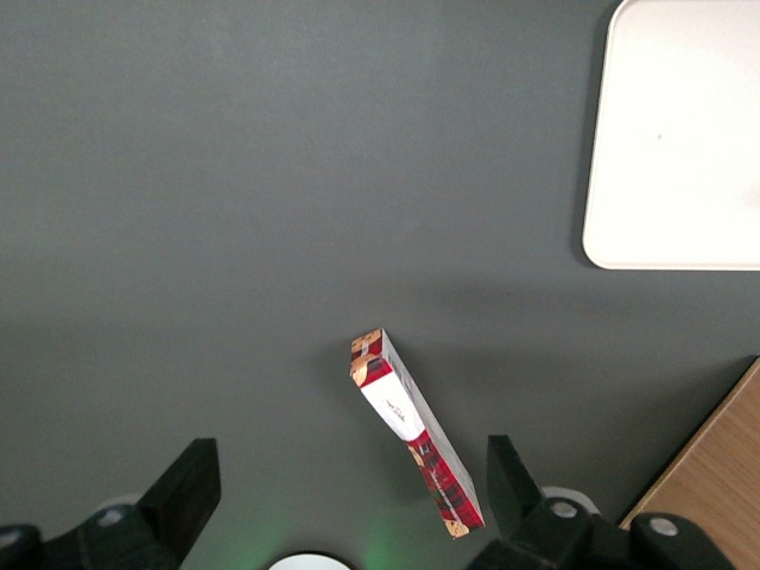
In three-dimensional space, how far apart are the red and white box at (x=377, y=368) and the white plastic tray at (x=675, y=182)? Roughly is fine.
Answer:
36 cm.
